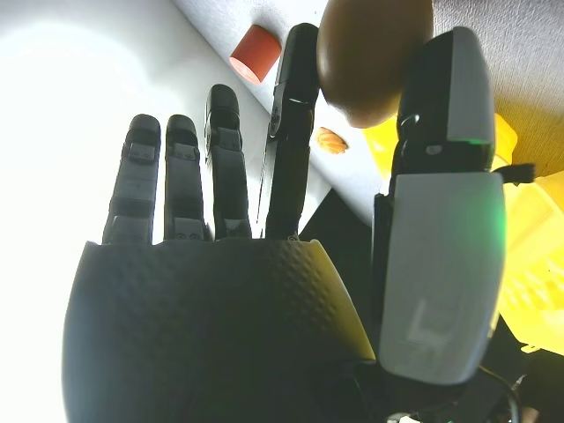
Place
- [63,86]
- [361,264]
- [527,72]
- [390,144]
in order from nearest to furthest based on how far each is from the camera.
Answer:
[527,72]
[390,144]
[63,86]
[361,264]

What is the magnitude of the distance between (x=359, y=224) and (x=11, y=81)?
70.1cm

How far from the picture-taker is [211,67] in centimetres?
32.0

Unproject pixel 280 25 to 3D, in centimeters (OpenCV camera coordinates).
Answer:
(-0.3, -13.0, 18.4)

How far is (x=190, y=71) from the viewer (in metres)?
0.31

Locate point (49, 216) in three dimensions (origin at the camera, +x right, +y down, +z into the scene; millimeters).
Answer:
(-237, -3, 272)

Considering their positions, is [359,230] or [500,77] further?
[359,230]

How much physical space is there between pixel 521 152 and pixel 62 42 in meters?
0.34

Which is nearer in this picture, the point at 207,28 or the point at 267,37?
the point at 267,37

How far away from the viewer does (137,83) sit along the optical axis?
10.84 inches

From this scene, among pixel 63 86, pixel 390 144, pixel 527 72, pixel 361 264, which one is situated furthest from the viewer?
pixel 361 264

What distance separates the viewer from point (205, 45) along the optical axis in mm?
305

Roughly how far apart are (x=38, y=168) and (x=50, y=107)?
0.192 feet

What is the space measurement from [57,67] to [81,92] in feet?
0.08

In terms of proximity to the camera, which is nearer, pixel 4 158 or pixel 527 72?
pixel 527 72

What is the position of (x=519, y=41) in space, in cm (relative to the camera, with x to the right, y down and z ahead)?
(8.5, -6.4, 9.6)

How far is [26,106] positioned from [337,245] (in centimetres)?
65.5

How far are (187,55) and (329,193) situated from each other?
1.441 feet

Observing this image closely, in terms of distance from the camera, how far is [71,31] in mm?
228

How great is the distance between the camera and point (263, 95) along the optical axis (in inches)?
14.13

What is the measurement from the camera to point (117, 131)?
28.3 centimetres

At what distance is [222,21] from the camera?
9.13 inches

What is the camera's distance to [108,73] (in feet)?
0.84
